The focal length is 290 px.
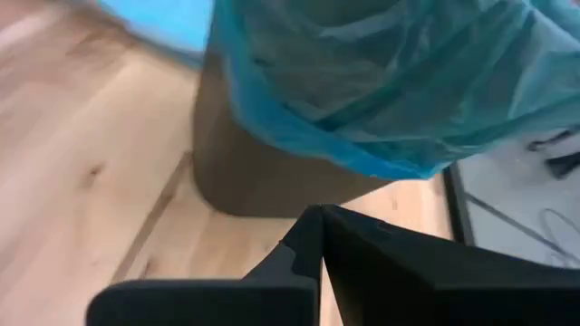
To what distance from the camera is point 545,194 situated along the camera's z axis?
2.68 meters

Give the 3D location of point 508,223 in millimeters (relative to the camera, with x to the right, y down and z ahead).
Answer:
(1578, 424, 2102)

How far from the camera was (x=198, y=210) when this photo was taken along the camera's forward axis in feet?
0.84

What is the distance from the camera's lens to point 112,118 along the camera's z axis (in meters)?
0.26

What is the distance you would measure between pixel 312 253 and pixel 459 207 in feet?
1.43

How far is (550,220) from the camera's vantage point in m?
2.45

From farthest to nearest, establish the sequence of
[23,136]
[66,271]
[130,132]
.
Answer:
[130,132], [23,136], [66,271]

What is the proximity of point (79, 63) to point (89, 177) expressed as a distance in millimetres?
122

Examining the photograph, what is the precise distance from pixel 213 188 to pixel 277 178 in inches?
2.63

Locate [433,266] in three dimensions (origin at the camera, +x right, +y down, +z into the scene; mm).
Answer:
(23, 16, 46)

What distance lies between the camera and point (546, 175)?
2.92 m

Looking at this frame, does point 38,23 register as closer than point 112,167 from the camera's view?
No

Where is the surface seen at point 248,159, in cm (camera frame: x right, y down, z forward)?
(-2.8, -0.3, 19.5)

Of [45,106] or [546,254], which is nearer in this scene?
[45,106]

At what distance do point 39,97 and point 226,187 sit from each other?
0.17 metres

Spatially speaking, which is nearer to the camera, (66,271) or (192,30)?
(66,271)

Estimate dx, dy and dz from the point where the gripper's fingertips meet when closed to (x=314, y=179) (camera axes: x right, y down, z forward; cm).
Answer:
(0.7, -0.8, 10.6)

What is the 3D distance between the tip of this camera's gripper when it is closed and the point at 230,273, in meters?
0.16

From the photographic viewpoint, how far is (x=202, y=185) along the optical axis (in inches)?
10.07

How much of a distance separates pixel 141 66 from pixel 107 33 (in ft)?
0.17

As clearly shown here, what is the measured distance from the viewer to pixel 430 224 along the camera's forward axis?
1.309 ft

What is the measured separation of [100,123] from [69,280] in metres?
0.13

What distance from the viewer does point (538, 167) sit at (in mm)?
2948

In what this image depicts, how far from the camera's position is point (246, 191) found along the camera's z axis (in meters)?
0.23

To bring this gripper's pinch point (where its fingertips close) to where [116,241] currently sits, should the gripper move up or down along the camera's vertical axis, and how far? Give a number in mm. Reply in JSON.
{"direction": "down", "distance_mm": 38}

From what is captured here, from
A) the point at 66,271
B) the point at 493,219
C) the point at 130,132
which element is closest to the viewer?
the point at 66,271

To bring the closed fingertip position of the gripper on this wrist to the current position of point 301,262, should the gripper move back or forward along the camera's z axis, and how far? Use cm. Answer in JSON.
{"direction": "back", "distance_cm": 4.4}
